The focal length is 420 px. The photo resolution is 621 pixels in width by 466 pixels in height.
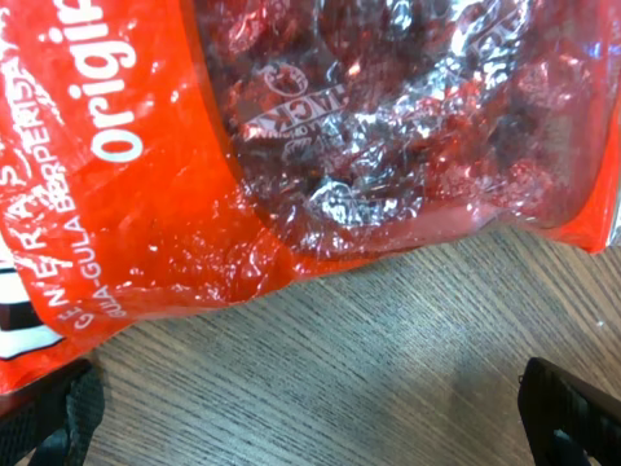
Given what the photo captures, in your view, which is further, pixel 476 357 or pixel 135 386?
pixel 476 357

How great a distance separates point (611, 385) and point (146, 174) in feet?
0.628

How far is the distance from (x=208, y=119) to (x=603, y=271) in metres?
0.148

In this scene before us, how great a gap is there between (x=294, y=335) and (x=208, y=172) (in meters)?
0.063

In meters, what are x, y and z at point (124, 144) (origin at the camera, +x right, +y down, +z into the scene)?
(-0.027, -0.013, 0.061)

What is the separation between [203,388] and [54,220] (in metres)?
0.066

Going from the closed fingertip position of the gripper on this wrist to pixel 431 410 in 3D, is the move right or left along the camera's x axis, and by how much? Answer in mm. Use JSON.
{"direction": "right", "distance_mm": 41}

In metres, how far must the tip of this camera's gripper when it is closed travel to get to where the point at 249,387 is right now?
0.026

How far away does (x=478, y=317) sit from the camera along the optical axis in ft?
0.438

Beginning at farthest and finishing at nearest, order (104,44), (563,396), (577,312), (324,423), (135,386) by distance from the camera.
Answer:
(577,312) → (324,423) → (135,386) → (563,396) → (104,44)

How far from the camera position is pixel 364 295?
118mm

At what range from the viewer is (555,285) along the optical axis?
0.461ft

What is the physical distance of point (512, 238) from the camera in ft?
0.423

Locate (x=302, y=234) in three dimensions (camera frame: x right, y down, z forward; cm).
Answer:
(-0.1, 0.0, 7.4)

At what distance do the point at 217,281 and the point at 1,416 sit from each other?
41 mm

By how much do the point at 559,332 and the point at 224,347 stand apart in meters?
0.118

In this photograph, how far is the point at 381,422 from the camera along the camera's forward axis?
13.3cm

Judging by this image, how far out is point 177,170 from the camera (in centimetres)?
6.4

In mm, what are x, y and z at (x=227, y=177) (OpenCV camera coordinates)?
(-13, -9, 66)

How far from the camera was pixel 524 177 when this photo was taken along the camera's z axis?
8.0 cm

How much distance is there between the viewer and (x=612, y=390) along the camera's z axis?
168mm

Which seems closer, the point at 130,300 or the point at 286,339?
the point at 130,300

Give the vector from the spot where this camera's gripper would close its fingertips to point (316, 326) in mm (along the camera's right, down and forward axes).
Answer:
(2, -8, 20)

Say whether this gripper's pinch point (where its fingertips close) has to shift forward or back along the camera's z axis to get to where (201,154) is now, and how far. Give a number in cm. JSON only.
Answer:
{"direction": "back", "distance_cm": 3.1}

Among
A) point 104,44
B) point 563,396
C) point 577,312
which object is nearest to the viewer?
point 104,44

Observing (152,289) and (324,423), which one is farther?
(324,423)

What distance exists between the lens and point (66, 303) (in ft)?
0.215
